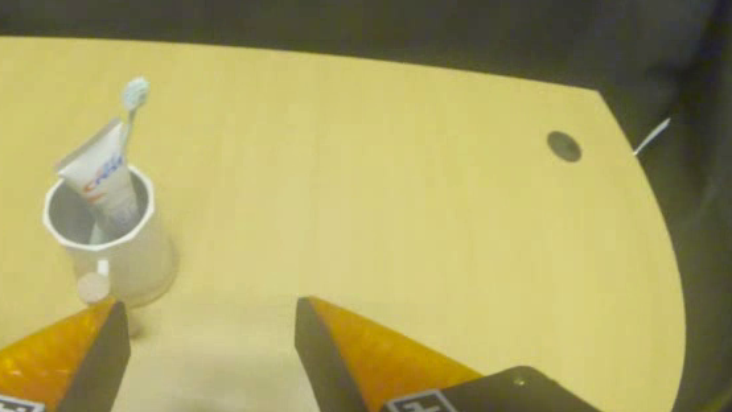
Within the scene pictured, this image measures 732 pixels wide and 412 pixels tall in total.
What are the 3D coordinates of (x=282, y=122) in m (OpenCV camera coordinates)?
(-0.093, -0.106, 0.462)

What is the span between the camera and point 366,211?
1.356 ft

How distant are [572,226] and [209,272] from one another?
15.40 inches

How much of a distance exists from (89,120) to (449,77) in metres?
0.483

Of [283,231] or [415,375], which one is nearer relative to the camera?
[415,375]

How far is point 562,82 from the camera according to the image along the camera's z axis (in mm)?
677

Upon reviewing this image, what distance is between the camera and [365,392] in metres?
0.106

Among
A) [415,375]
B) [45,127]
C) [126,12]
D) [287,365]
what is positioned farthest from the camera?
[126,12]

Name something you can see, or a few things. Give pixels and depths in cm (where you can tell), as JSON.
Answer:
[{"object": "desktop", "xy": [399, 206], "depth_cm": 42.6}, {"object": "cup", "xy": [126, 244], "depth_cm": 23.1}, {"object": "toothpaste tube", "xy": [102, 173]}, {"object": "toothbrush", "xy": [132, 99]}]

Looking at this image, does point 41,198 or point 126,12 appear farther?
point 126,12

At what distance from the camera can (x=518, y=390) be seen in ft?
0.310

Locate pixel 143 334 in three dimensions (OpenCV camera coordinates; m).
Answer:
(-0.163, 0.125, 0.293)

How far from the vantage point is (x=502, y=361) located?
0.350 m

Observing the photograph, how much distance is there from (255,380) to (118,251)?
15.7 centimetres

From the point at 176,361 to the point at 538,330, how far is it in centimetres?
32.0

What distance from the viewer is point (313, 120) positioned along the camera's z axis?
0.474m

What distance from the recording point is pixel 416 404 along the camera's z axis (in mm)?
93

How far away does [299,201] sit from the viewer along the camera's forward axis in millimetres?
405
